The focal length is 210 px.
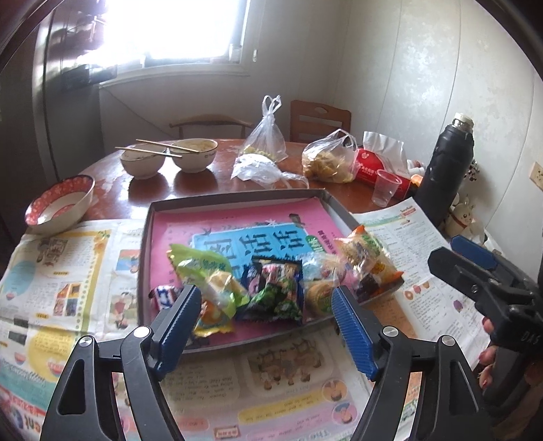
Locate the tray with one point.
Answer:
(237,341)

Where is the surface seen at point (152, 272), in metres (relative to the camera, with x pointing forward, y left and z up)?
(0.224, 0.142, -0.060)

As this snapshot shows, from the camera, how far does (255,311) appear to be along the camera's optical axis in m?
0.175

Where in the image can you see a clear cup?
(385, 186)

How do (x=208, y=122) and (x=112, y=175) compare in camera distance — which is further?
(x=208, y=122)

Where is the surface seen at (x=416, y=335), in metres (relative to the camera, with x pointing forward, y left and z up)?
(0.209, -0.196, -0.151)

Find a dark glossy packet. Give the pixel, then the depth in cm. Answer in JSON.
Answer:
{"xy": [273, 289], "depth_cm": 18.4}

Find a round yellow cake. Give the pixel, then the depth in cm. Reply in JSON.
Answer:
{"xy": [316, 294], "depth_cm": 20.1}

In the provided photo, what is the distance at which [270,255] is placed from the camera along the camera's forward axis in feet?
0.922

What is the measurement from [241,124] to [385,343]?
4.268 feet

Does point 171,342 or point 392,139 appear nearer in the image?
point 171,342

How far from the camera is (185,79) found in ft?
3.213

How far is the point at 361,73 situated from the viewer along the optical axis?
1.025 m

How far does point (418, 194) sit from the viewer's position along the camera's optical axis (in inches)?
17.62

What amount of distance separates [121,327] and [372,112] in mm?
1377

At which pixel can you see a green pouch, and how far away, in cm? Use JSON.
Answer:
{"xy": [200, 267], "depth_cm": 20.4}

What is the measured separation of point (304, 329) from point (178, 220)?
231 mm

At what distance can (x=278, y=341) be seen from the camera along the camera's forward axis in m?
0.196

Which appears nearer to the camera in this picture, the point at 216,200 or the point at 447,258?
the point at 447,258

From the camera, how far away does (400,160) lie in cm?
50.3

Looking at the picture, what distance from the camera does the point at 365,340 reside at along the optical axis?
6.8 centimetres

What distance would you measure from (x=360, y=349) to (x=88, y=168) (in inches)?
28.36

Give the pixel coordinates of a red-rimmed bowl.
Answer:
[58,205]
